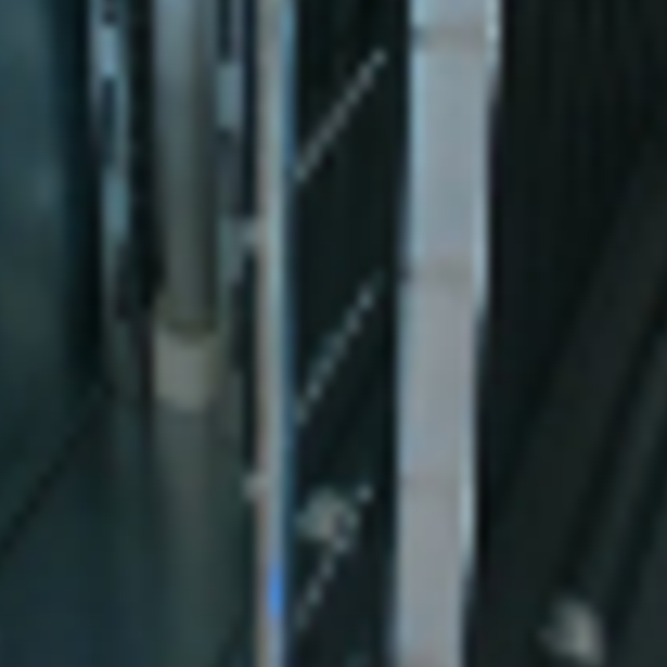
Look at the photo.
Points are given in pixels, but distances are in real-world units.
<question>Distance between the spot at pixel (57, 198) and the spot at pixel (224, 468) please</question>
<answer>5.0 cm</answer>
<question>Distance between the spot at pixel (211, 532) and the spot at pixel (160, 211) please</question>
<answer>4.7 cm</answer>
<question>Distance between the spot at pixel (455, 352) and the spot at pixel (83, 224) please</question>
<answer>12.0 cm</answer>
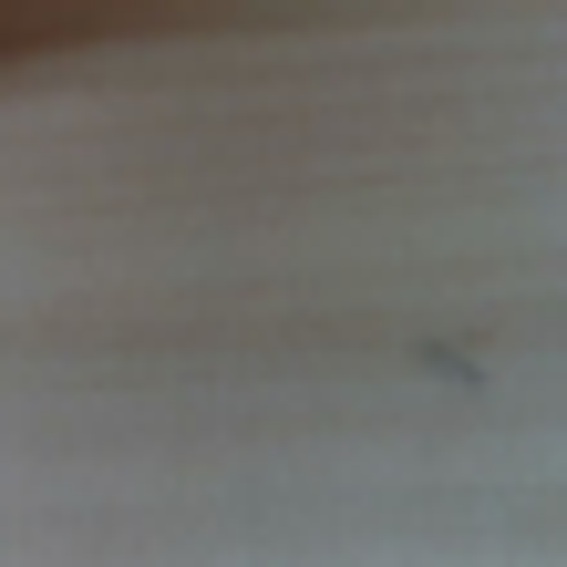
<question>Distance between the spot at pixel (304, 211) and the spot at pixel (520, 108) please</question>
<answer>2.0 cm</answer>
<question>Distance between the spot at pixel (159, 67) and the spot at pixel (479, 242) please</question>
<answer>3.1 cm</answer>
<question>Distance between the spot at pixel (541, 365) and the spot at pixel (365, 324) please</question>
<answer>1.7 cm</answer>
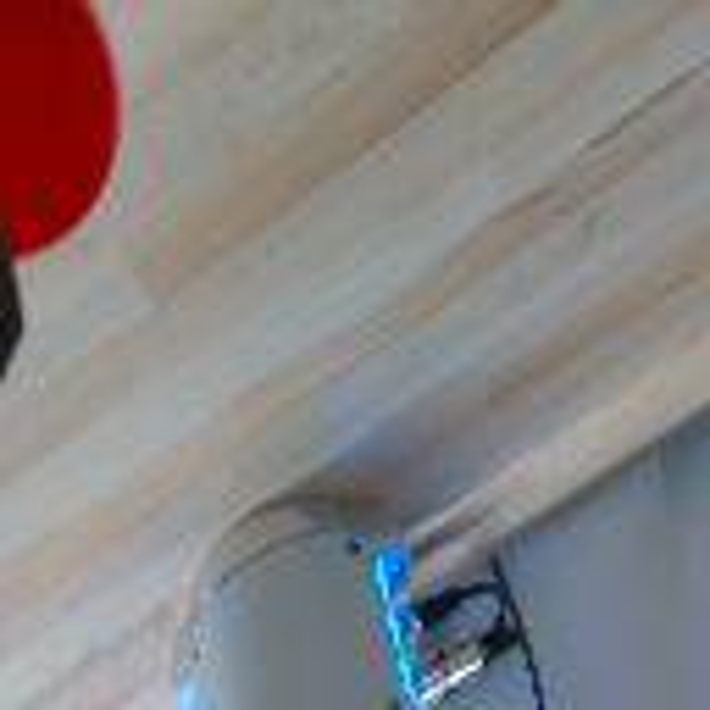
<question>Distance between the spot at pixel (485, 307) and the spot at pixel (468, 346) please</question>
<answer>2.5 cm</answer>
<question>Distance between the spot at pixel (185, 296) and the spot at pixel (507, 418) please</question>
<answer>25.5 cm</answer>
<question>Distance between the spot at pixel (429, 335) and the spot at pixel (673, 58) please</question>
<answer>17.0 cm</answer>
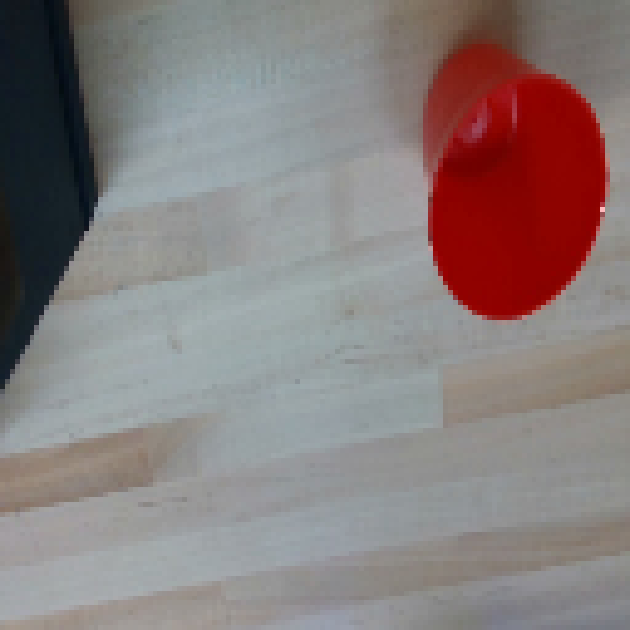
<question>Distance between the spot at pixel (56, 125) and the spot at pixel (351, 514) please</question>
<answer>26.9 cm</answer>
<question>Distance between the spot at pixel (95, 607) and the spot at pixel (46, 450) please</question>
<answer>11.0 cm</answer>
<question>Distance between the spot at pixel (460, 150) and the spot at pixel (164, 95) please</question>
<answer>16.2 cm</answer>
